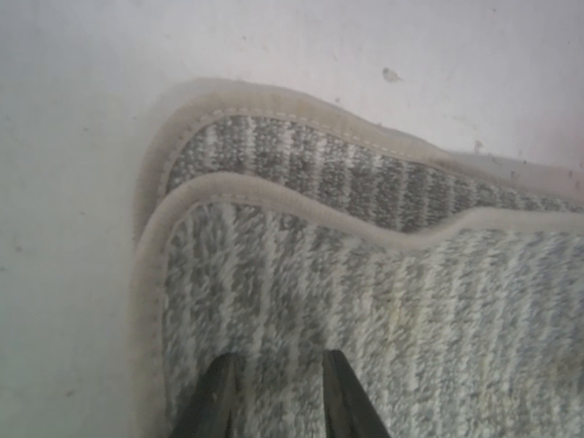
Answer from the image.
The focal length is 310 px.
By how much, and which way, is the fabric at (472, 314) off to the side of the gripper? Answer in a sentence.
The left/right displacement of the fabric at (472, 314) relative to the tool tip is 8.4 centimeters right.
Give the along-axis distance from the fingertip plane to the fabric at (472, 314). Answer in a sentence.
Along where the gripper points, the separation between its tips and the fabric at (472, 314) is 2.4 centimeters.
